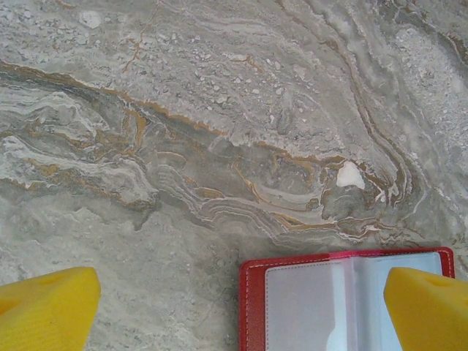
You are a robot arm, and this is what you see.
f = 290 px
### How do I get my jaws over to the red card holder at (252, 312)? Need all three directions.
0.3 in right, 2.4 in down and 1.5 in forward from the fingertips.

